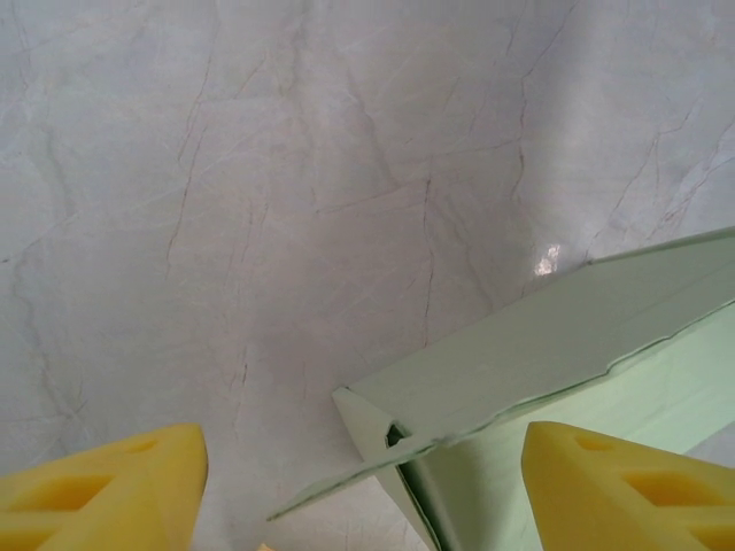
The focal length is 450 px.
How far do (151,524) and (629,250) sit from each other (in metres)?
0.250

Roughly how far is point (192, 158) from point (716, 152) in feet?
0.948

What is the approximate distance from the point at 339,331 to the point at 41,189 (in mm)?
143

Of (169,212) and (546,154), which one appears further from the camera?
(546,154)

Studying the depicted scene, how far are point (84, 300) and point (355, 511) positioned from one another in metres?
0.148

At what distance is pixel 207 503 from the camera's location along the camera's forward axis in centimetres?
18.7

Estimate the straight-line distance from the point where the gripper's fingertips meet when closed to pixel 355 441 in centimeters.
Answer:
11.0

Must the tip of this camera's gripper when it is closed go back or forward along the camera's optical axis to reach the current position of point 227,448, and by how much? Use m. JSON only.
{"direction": "forward", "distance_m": 0.098}

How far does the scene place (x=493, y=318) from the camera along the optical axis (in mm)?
210

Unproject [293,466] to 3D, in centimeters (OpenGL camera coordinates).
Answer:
(-2.9, -8.2, -19.5)

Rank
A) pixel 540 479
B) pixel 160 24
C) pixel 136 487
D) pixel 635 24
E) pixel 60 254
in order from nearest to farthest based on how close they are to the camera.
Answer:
pixel 136 487 → pixel 540 479 → pixel 60 254 → pixel 160 24 → pixel 635 24

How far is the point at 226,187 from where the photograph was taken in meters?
0.207

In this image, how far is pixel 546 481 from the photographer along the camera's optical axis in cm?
8.4

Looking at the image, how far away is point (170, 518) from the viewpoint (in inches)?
3.06

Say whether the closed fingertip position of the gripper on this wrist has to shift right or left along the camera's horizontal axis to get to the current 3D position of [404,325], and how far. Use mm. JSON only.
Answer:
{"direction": "right", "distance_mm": 20}

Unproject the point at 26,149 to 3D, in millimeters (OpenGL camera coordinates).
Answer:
(-146, 55, -194)

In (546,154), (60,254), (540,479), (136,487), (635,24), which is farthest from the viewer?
(635,24)

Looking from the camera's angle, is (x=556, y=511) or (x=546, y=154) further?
(x=546, y=154)

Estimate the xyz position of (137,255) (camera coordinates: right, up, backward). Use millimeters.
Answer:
(-98, 9, -196)

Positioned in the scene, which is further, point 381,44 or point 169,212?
point 381,44

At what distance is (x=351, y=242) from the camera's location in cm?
21.4

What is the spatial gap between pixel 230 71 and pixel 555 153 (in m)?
0.172

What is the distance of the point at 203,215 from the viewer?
204 mm

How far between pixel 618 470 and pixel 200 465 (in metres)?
0.077

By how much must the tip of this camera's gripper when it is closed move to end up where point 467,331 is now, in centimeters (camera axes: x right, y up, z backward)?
(4.8, 1.1, -11.2)

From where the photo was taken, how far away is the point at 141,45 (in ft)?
0.688

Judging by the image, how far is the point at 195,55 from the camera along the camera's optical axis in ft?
0.701
